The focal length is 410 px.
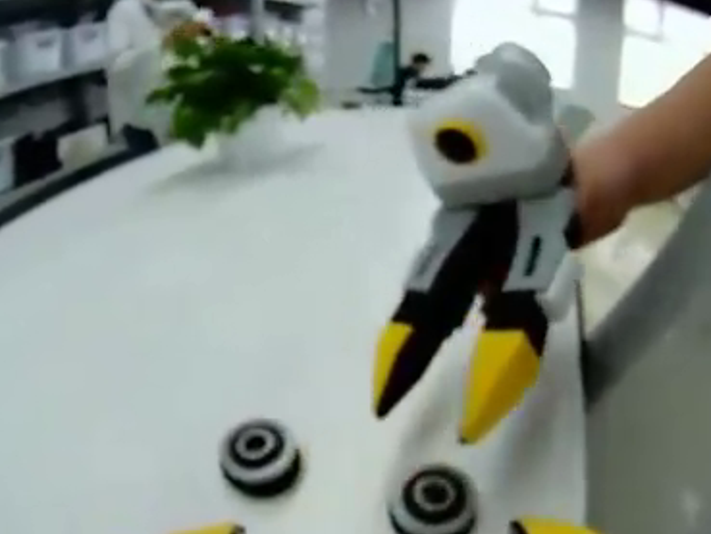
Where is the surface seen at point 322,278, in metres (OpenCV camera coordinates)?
(-0.031, 0.011, 0.389)

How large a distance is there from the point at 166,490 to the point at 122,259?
1.216 feet

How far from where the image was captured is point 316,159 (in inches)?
33.52

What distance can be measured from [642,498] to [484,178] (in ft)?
0.69

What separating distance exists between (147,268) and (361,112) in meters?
1.37

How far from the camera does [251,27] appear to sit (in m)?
3.06

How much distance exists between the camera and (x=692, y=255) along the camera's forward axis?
0.21 meters

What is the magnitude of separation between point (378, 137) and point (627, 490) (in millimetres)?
988

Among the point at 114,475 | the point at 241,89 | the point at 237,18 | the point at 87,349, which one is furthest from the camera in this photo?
the point at 237,18

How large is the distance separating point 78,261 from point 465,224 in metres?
0.52

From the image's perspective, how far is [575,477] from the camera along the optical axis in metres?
0.18

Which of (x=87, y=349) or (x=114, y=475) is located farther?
(x=87, y=349)

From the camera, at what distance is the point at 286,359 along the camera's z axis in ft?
0.94

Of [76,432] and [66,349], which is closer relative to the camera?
[76,432]

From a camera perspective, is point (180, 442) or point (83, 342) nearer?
point (180, 442)

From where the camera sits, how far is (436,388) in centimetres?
25.4

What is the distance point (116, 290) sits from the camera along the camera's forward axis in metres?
0.40

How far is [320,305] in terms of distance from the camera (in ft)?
1.14

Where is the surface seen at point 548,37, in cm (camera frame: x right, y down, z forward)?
(225.9, -291.5, 406.3)

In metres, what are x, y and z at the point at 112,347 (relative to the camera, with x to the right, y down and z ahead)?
(-0.212, 0.062, 0.307)

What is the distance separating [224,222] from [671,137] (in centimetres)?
51.3

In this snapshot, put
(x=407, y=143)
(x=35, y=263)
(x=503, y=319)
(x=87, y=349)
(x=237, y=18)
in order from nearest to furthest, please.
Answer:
(x=503, y=319) < (x=87, y=349) < (x=35, y=263) < (x=407, y=143) < (x=237, y=18)

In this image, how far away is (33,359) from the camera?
0.970 feet
